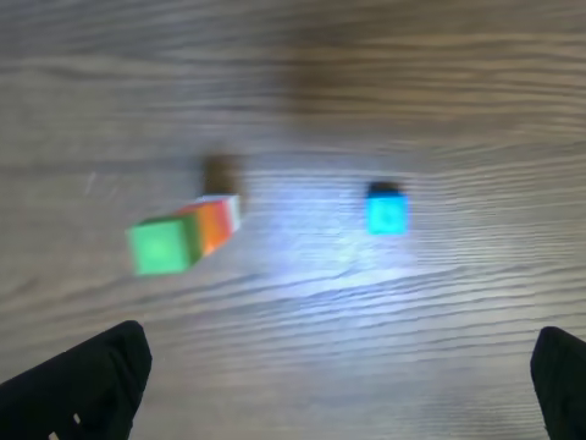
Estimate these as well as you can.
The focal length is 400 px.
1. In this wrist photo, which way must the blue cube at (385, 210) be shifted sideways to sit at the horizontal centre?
left
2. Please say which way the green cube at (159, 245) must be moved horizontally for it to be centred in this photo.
right
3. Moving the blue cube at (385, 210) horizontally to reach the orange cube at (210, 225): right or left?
left
